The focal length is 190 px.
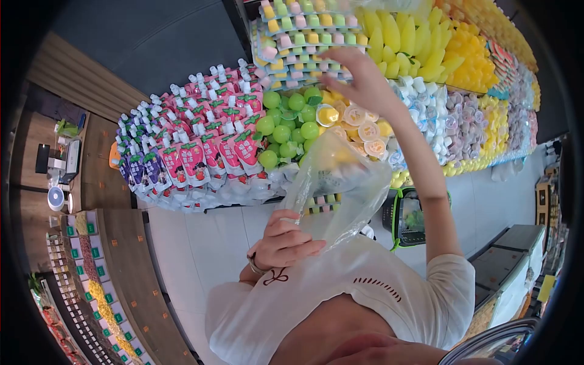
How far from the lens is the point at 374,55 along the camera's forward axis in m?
0.361

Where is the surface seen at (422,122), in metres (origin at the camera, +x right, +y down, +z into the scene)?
(0.373, -0.163, 0.415)

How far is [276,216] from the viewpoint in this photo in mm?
256

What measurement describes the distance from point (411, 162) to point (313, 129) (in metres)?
0.244

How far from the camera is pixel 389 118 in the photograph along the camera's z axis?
0.746 feet

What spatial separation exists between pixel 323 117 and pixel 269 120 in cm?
13.4

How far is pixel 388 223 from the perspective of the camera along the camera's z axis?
1166mm

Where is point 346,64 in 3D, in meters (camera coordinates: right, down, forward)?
(0.075, -0.155, 0.209)

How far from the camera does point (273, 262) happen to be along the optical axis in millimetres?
237

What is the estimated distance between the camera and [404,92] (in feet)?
1.238

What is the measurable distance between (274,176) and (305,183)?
0.206 metres

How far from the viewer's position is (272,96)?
16.67 inches

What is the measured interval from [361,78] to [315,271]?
280 mm

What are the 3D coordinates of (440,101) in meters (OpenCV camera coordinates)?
(0.463, -0.243, 0.400)

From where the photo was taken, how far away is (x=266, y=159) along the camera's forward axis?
0.450m

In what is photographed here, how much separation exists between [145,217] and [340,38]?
2141 mm

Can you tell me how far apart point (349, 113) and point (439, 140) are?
1.121 ft

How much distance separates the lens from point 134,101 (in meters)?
0.377
